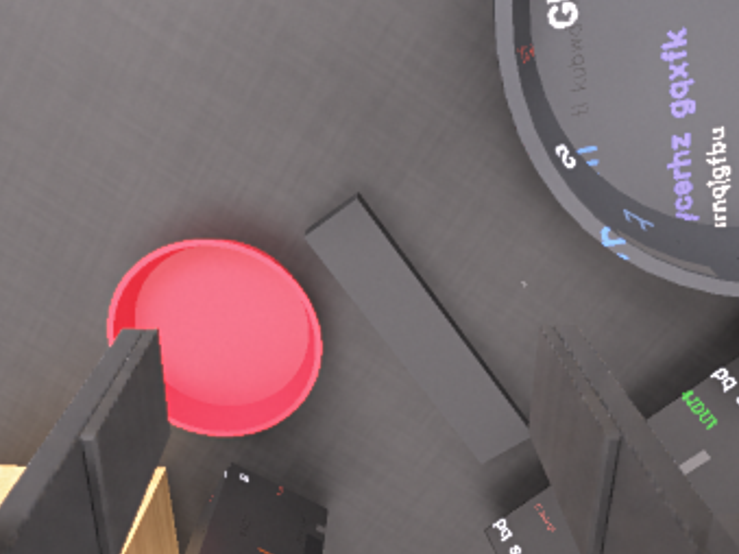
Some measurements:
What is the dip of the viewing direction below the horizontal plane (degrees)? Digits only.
70
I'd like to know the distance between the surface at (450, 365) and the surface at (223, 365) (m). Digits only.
0.063
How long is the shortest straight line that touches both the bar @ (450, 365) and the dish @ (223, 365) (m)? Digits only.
0.008
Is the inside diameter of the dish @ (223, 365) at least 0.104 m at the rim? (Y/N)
N
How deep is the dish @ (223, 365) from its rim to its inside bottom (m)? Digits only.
0.009
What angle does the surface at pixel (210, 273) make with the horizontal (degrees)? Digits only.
0
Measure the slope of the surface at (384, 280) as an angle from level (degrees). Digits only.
0
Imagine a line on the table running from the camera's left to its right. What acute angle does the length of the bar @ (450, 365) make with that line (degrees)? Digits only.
54
